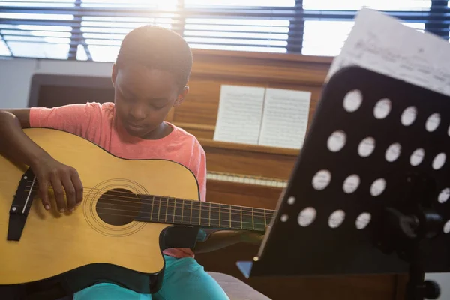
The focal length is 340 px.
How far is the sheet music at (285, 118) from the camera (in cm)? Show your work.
Edges: (287, 89), (281, 147)
Actual size ≈ 30.6 cm
Size in the image = √((287 − 281)² + (147 − 89)²) = 58 px
Distance from the camera = focal length × actual size ÷ size in the image = 340 × 30.6 ÷ 58 = 179.4 cm
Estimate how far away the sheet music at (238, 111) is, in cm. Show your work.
Edges: (241, 85), (235, 143)
Actual size ≈ 30.7 cm
Size in the image = √((241 − 235)² + (143 − 85)²) = 58 px
Distance from the camera = focal length × actual size ÷ size in the image = 340 × 30.7 ÷ 58 = 180.0 cm
